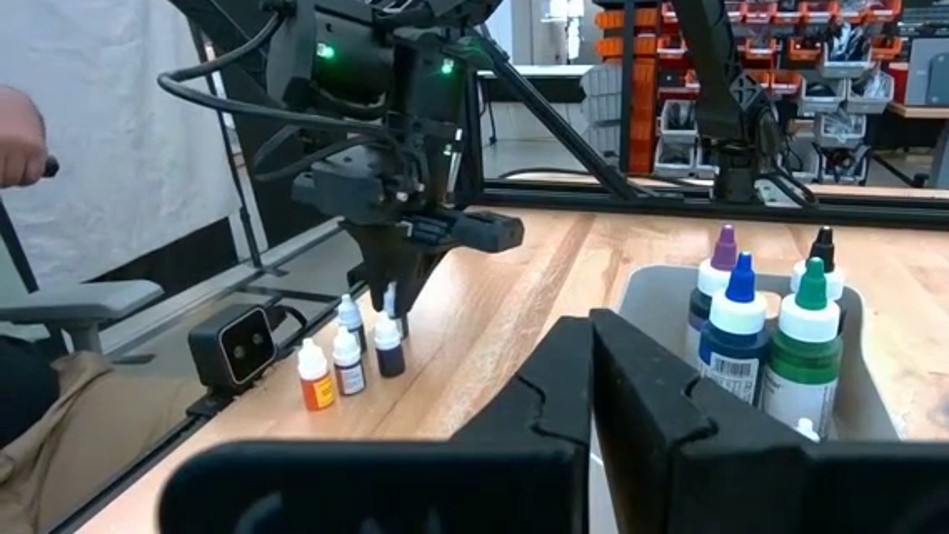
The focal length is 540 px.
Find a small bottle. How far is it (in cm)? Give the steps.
Pixel: (312, 367)
Edge pixels: (308, 338), (321, 407)
Span in the image = √((321 − 308)² + (407 − 338)²) = 70 px
Real span ≈ 4.7 cm
Distance = focal length × real span / span in the image = 540 × 4.7 / 70 = 36.3 cm
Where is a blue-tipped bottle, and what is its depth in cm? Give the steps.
Pixel: (736, 336)
Edge pixels: (709, 320), (768, 332)
Span in the image = √((768 − 709)² + (332 − 320)²) = 60 px
Real span ≈ 3.1 cm
Distance = focal length × real span / span in the image = 540 × 3.1 / 60 = 27.9 cm
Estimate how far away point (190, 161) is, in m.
2.237
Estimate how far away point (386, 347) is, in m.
0.385
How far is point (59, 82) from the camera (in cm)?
171.6
